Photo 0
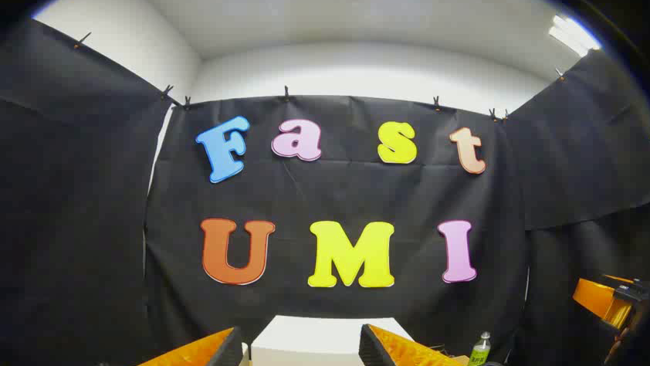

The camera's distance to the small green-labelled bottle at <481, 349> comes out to 17.7 in.
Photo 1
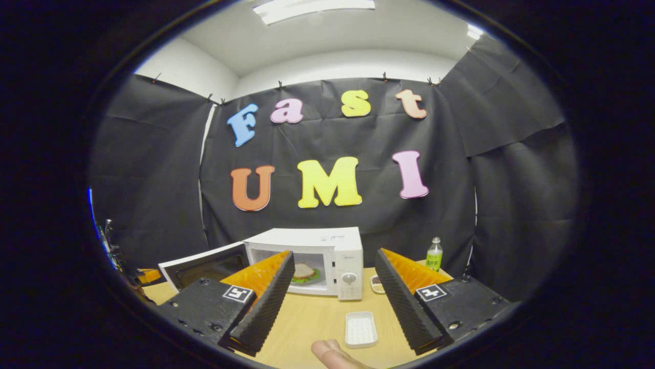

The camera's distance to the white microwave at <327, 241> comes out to 20.3 in.
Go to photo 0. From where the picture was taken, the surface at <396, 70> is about 69.9 in away.
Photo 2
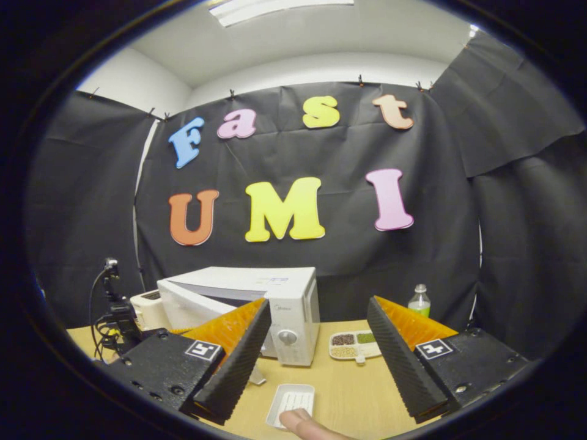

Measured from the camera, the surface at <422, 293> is 15.1 in away.
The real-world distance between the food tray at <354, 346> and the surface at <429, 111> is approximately 51.7 in.
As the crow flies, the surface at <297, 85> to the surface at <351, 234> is 41.5 in.
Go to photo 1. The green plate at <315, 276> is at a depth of 22.2 in.
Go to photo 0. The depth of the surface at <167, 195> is 35.8 in.
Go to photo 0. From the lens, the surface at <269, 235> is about 36.0 in away.
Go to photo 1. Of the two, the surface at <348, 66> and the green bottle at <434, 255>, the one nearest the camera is the green bottle at <434, 255>.
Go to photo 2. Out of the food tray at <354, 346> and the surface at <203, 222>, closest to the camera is the food tray at <354, 346>.
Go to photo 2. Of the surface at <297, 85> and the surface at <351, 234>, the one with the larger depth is the surface at <297, 85>.
